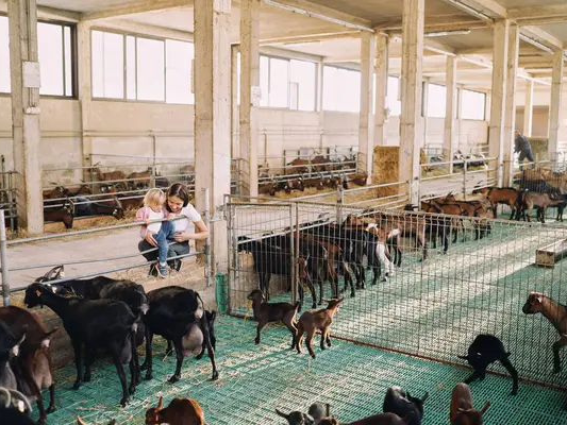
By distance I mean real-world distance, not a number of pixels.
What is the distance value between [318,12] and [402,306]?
396 inches

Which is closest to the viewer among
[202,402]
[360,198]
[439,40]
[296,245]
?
[202,402]

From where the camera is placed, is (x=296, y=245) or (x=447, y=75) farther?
(x=447, y=75)

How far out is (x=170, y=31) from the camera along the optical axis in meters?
19.2

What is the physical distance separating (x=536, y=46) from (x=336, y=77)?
29.9ft

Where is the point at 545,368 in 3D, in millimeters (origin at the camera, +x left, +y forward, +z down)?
(-2500, 5948, 1489)

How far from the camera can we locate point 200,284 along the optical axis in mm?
7560

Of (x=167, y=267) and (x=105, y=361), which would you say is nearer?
(x=105, y=361)

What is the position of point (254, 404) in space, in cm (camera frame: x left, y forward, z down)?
(24, 520, 161)

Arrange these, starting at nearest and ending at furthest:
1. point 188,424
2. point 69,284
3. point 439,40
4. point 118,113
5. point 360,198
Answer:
point 188,424, point 69,284, point 360,198, point 118,113, point 439,40

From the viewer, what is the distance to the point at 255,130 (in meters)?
14.3

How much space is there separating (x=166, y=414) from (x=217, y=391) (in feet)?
3.69

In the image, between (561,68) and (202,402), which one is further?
(561,68)

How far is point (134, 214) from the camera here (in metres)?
12.9

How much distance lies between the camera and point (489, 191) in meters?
15.2

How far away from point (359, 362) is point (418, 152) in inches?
332

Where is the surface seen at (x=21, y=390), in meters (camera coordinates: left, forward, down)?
(2.00, 4.75, 1.36)

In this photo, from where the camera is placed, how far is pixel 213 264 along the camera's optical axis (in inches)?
305

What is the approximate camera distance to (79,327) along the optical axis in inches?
210

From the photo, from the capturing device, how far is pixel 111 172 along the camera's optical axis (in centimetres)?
1627

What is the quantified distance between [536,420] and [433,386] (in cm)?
92

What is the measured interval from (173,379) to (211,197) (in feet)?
8.87

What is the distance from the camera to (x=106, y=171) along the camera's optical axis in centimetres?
1719
